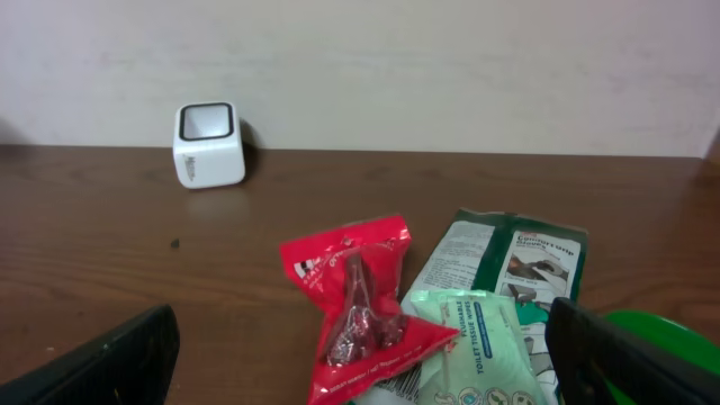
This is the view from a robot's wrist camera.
**Which sits closer to the camera, the red snack packet at 359,298 or the dark green pouch at 512,259, in this frame?**
red snack packet

**Next, the distance between the pale green wipes pack at 478,344 and the white barcode scanner at 208,143. Report lengths in inches. Number only.**
15.7

**If I'm looking through this camera, how far away is the white barcode scanner at 208,143? Report lengths in inches. Number only.**
18.7

**Quick one: depth of the pale green wipes pack at 478,344? Report lengths in inches. Number only.**
9.4

**What distance separates point 263,142 from the camera? Report lengths in inches. Number only.**
24.2

**Depth to point 278,257, please. Report lengths in inches. Number only.**
14.9

